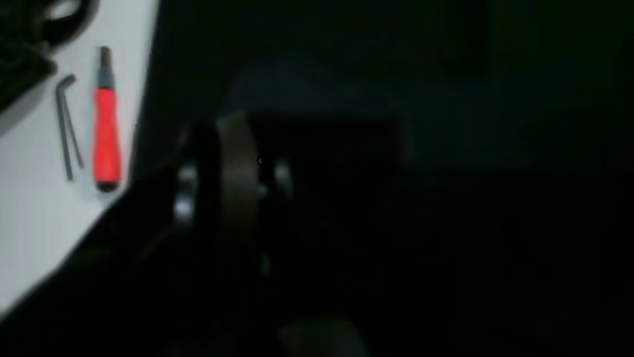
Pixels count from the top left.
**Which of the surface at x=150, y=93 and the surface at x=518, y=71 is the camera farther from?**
the surface at x=150, y=93

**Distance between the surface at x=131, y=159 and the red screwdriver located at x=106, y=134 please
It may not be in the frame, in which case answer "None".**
2.6 cm

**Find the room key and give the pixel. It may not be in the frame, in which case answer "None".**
None

